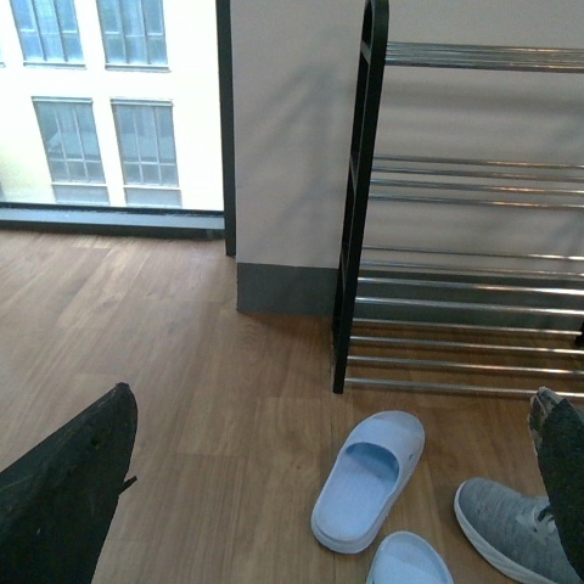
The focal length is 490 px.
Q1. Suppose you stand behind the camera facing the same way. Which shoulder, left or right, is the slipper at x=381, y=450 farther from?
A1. Left.

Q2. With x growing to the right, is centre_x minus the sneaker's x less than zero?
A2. Yes.

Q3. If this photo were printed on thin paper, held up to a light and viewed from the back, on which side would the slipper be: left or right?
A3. Left.

